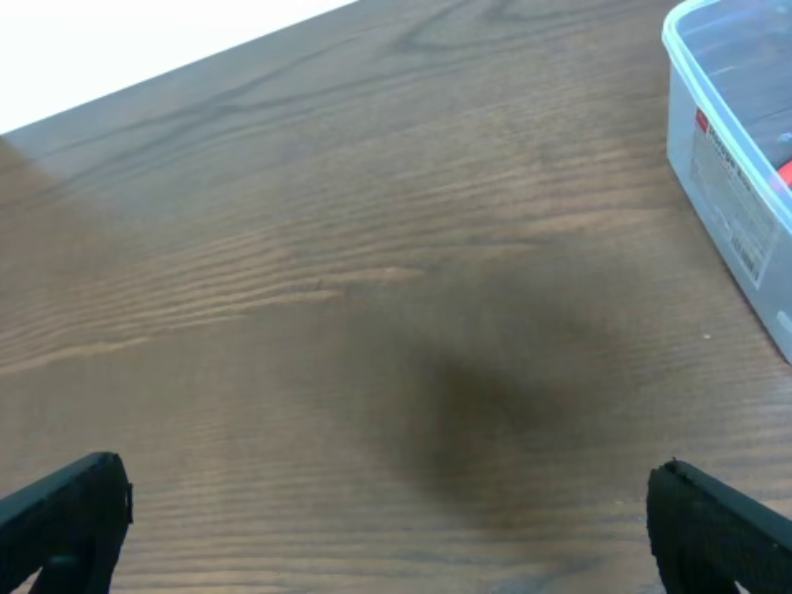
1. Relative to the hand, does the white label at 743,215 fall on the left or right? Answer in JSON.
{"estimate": "right"}
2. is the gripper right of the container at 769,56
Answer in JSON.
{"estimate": false}
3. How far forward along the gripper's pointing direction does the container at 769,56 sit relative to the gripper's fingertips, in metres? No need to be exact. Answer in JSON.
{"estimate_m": 0.26}
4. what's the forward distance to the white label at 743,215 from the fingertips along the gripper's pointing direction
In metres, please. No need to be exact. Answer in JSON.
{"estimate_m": 0.17}
